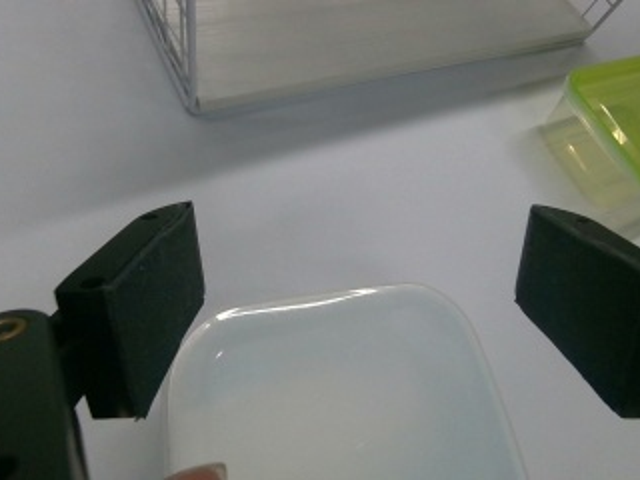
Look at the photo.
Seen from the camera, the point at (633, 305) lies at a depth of 74mm.
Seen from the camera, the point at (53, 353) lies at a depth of 64mm.
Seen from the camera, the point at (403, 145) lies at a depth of 308mm.
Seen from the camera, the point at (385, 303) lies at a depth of 248mm.
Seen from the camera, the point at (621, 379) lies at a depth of 77mm.
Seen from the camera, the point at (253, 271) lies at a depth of 239mm.
